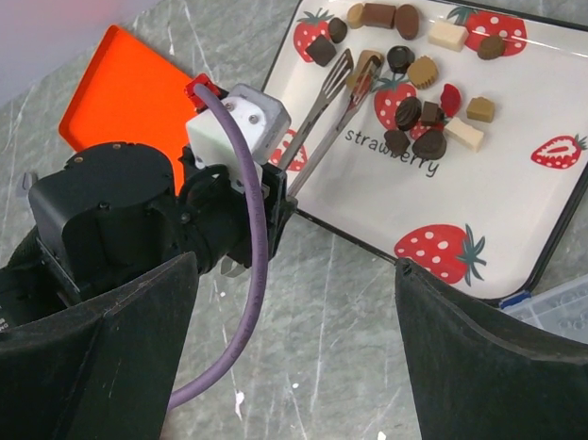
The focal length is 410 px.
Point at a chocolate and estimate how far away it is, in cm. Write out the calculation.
Location: (377, 11)
Endpoints: (363, 13), (394, 17)
Size in the image = √((394 - 363)² + (17 - 13)²) = 31 px
Physical size ≈ 3.4 cm
Depth = focal length · physical size / size in the image = 410 · 3.4 / 31 = 45.0 cm
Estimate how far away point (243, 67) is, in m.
0.533
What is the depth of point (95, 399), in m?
0.080
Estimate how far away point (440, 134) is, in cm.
40.6
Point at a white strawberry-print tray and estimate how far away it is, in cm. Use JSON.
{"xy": [469, 211], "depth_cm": 40.1}
